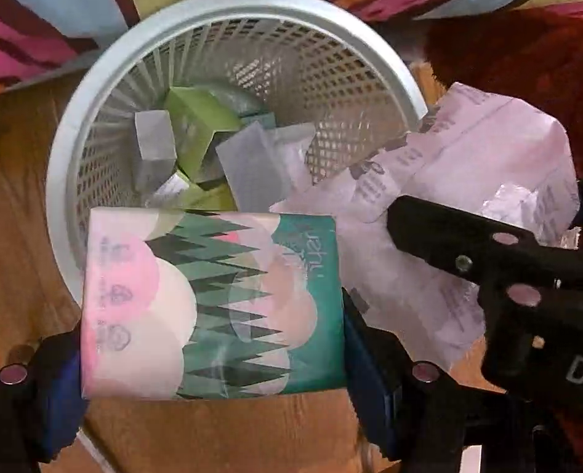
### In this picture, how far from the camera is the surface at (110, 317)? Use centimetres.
7.8 centimetres

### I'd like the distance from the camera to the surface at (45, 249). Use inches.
14.5 inches

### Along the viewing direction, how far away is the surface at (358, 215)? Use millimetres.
131 millimetres

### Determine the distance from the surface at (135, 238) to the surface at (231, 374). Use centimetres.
4.0 centimetres

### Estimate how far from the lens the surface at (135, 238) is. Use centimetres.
8.5 centimetres

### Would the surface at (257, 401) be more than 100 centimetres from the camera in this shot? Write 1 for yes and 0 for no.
0

